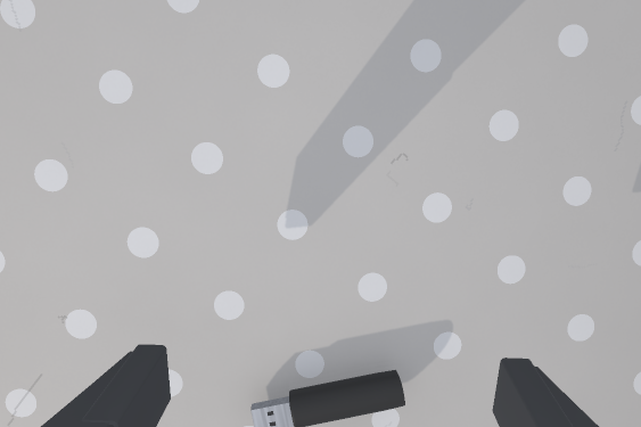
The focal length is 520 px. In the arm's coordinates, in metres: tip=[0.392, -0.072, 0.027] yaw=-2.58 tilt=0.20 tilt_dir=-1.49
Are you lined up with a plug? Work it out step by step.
Plug: pixel (330, 402)
Where the gripper would land: (323, 336)
Gap right in the picture ≈ 0.002 m
Gap up in the picture ≈ -0.017 m
Picture right, in the arm's axes = (cos(yaw), sin(yaw)) = (cos(-2.58), sin(-2.58)) = (-0.846, -0.533)
Picture up, in the arm's axes = (-sin(yaw), cos(yaw)) = (0.533, -0.846)
Move = gap right × picture right + gap up × picture up = 0.002 × (-0.846, -0.533) + (-0.017) × (0.533, -0.846) = (-0.011, 0.013) m
Target = tip + move = (0.392, -0.072) + (-0.011, 0.013) = (0.381, -0.059) m
Length of the move = √((-0.011)² + 0.013²) = 0.017 m
Lined up (within 0.02 m)? 0.017 < 0.02, so yes
